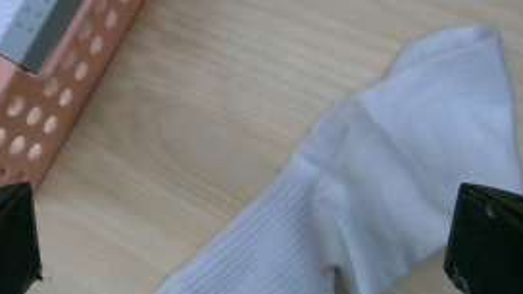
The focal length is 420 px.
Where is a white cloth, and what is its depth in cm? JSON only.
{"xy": [352, 212], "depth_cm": 19.0}
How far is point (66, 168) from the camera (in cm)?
22.0
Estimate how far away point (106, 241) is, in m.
0.211
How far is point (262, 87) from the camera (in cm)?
21.2
